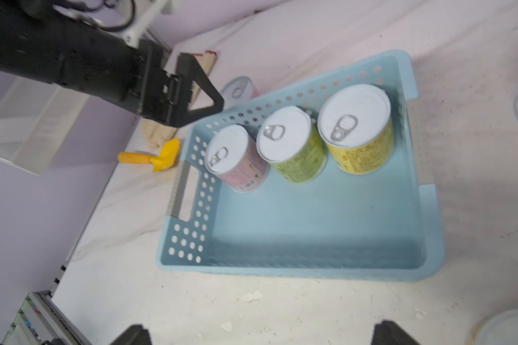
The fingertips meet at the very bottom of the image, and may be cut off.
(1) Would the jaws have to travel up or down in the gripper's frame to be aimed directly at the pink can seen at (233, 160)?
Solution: Down.
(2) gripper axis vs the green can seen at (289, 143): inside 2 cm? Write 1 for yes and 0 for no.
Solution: 0
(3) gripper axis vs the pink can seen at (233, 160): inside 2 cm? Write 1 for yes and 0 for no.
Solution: 0
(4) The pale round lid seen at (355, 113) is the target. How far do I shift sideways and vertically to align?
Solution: Right by 10.2 cm and up by 3.4 cm.
